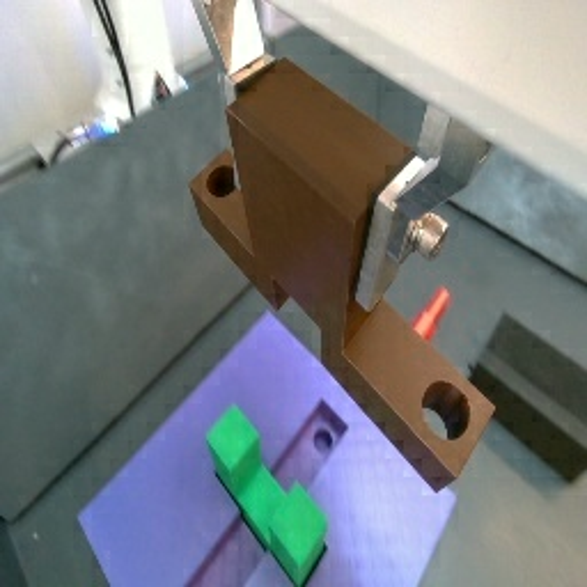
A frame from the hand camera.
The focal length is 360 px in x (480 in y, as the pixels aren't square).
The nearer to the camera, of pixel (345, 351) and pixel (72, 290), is pixel (345, 351).
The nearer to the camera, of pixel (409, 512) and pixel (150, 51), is pixel (409, 512).
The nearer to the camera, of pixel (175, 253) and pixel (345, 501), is pixel (345, 501).
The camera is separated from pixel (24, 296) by 13.7 in.
